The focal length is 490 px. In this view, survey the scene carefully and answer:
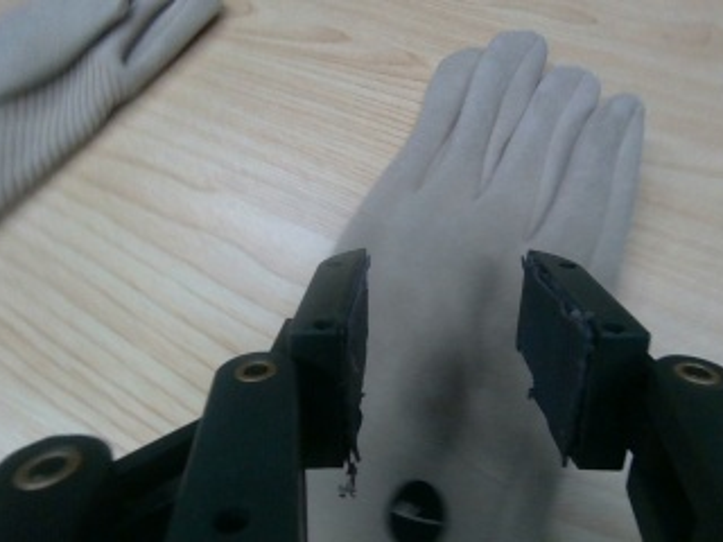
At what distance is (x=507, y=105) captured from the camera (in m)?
0.183

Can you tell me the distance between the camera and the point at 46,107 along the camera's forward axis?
8.19 inches

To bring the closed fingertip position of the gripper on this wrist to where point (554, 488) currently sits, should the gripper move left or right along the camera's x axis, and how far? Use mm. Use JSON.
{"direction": "right", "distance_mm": 33}

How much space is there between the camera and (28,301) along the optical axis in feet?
0.547

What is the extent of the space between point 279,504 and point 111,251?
0.490 ft

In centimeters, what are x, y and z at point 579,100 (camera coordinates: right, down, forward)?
(8.1, -6.4, 17.7)

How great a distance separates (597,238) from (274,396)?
4.68 inches

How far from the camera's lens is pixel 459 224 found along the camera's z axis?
154 millimetres

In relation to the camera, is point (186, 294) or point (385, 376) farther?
point (186, 294)

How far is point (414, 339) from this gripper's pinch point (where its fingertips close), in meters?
0.024

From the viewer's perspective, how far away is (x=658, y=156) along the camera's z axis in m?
0.175

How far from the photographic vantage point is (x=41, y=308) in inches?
6.50

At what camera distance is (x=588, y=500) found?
121 millimetres

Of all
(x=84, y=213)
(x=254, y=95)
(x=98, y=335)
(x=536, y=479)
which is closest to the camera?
(x=536, y=479)

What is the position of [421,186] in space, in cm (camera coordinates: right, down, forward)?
(2.1, -2.9, 16.7)

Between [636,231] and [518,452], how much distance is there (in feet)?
0.309

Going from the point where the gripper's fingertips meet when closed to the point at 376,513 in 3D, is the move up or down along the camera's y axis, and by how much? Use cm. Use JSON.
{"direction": "down", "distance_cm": 4.6}

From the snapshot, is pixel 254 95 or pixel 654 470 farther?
pixel 254 95

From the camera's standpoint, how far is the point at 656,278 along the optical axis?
15.1 cm

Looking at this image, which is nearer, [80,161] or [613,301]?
[613,301]

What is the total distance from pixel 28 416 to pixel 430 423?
117 mm

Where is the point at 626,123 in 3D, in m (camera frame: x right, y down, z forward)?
(0.095, -0.053, 0.168)

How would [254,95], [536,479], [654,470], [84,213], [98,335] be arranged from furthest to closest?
[254,95]
[84,213]
[98,335]
[536,479]
[654,470]

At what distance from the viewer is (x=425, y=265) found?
147 millimetres

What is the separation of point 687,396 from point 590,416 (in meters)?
0.014

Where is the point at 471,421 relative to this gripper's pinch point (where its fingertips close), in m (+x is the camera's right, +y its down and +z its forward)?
(0.009, 0.029, 0.002)

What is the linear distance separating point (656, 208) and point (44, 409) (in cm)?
20.5
